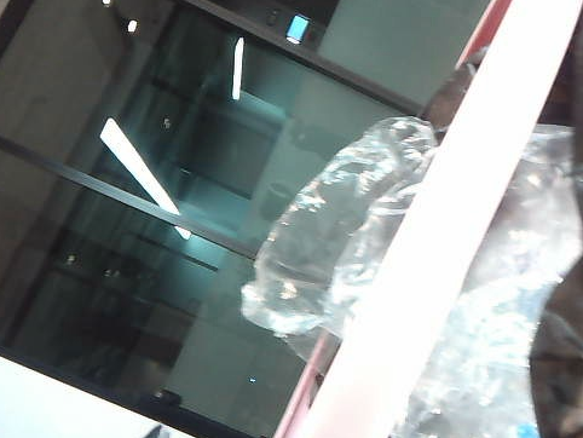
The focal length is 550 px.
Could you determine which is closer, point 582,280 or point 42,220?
point 582,280

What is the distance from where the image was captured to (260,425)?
2.727m

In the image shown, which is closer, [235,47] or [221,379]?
[221,379]

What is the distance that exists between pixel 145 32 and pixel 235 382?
213.4 centimetres

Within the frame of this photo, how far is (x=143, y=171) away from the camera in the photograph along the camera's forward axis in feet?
10.793

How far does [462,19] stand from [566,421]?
3.234 metres

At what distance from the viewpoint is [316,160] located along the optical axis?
2.959 meters

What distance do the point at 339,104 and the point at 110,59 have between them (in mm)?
1516

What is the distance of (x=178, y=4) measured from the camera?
3.131 meters

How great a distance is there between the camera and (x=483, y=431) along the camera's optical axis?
0.214 m

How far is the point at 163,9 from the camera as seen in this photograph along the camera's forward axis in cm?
333.0

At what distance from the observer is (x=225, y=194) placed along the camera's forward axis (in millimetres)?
3183

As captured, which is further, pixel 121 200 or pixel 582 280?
pixel 121 200

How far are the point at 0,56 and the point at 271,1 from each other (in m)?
1.467

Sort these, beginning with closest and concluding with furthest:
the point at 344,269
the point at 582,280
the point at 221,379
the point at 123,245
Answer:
1. the point at 582,280
2. the point at 344,269
3. the point at 221,379
4. the point at 123,245

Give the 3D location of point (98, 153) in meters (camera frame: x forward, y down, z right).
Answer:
(3.287, -0.383, -1.120)

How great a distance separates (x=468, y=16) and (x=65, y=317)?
2.842 metres

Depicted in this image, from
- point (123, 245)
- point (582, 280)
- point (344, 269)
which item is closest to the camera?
point (582, 280)

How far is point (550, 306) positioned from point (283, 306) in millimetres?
179

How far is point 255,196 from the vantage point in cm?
294.5

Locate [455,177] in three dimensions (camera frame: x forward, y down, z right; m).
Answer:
(0.088, -0.007, 0.027)

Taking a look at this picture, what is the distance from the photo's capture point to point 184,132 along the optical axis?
3337 millimetres

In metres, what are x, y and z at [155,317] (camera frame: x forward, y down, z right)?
(3.213, 0.569, -0.782)
